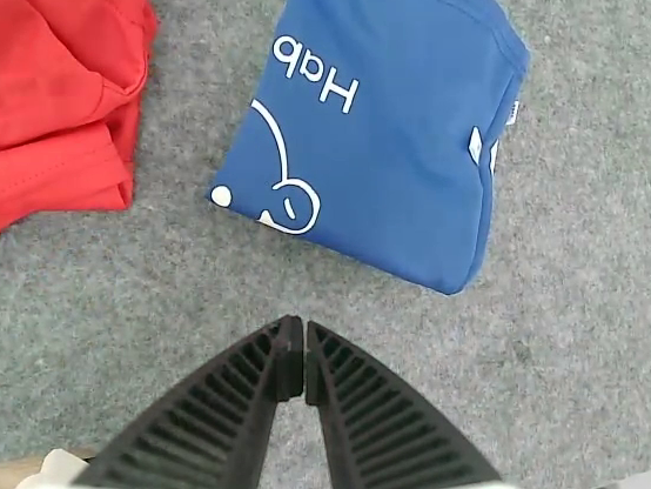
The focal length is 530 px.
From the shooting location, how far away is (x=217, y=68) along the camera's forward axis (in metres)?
0.287

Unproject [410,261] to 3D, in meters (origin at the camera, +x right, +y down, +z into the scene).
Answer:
(0.045, 0.009, 0.276)

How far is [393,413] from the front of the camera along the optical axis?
100 mm

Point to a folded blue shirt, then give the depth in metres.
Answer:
[384, 118], 0.277 metres

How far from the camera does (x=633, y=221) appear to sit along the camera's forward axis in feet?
1.314

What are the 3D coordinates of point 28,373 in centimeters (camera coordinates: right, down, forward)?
(-13.4, 5.8, 24.5)

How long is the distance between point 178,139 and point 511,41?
0.639 feet

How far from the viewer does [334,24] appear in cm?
27.0

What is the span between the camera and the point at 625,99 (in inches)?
15.98

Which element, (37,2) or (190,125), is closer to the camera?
(37,2)

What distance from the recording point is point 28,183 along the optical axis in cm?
23.6

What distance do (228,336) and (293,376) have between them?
0.518 ft

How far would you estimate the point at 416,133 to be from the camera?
0.280m

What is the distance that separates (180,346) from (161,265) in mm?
42

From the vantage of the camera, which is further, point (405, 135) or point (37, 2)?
point (405, 135)

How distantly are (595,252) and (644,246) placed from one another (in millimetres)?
53

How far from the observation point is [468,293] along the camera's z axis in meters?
0.338

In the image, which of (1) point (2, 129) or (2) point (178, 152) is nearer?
(1) point (2, 129)
